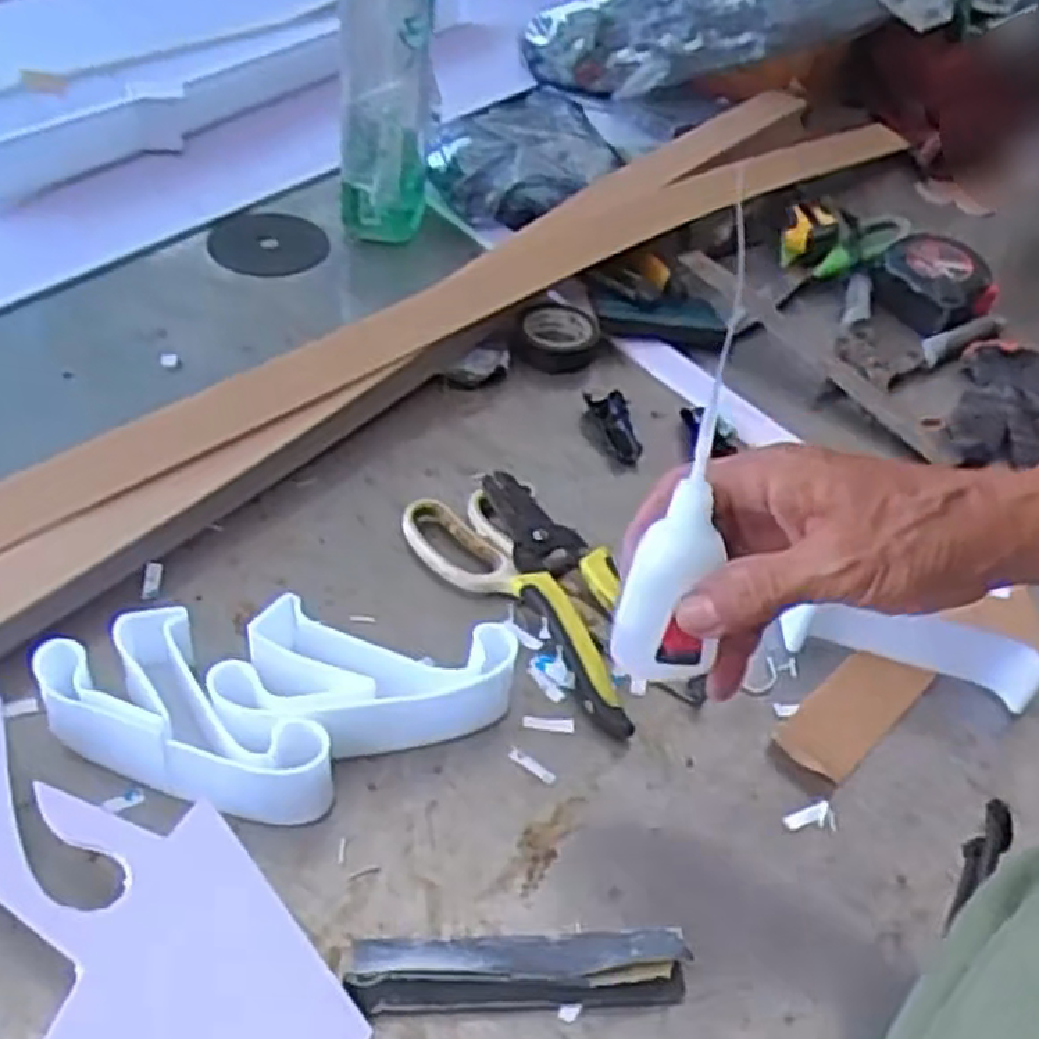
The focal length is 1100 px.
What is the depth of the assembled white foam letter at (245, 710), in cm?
50.0
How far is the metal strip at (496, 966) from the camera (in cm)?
43.9
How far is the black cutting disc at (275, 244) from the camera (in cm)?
82.4
